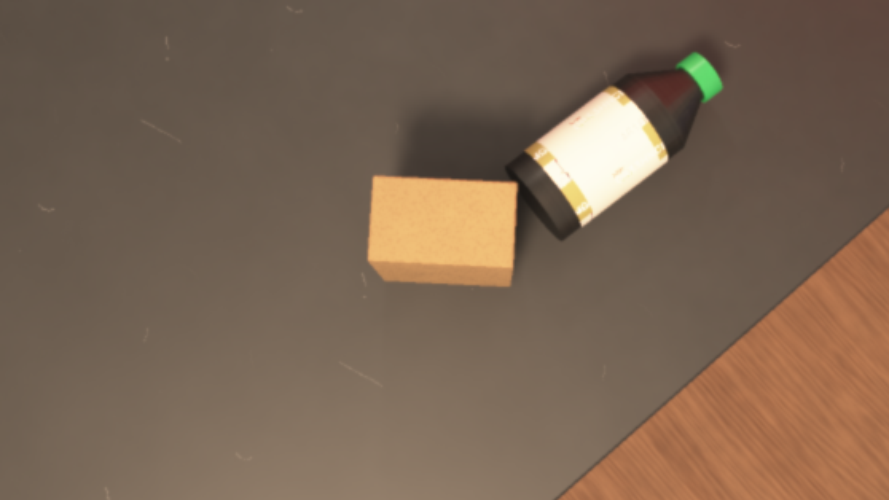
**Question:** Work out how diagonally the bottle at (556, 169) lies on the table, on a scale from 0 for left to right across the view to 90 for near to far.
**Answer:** 37 deg

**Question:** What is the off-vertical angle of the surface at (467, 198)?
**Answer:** 90 deg

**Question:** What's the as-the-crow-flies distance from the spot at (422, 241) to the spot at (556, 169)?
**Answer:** 112 mm

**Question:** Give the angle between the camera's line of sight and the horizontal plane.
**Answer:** 83 deg

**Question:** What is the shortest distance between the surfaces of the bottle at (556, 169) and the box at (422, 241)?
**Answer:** 11 mm

